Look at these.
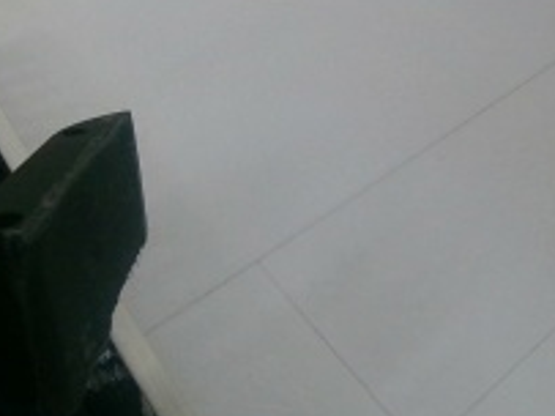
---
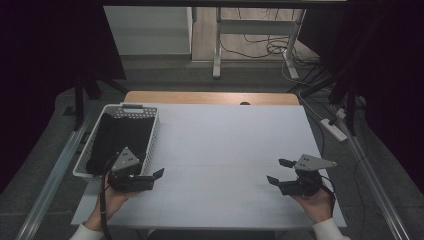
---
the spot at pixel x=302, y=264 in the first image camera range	0.229 metres
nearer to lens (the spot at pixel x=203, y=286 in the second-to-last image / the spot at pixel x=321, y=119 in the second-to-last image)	the spot at pixel x=203, y=286 in the second-to-last image
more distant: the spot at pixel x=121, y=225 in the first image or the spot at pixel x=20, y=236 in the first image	the spot at pixel x=121, y=225 in the first image
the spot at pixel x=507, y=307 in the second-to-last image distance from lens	0.214 metres
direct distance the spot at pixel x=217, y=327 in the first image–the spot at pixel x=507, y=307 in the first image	0.107 metres
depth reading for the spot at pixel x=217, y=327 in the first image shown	0.215 metres
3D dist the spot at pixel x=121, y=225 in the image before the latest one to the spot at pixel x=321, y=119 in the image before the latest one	0.186 metres
